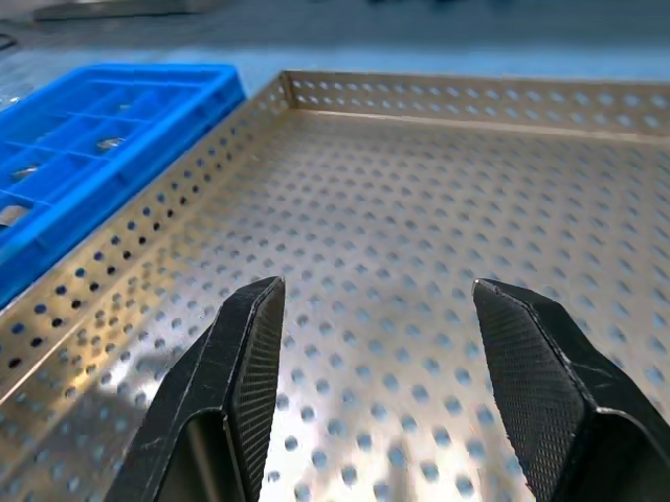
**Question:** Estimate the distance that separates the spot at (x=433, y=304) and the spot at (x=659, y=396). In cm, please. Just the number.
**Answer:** 10.1

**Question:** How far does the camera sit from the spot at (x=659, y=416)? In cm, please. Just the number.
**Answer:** 5.7

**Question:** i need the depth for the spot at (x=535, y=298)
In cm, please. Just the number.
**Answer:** 8.2

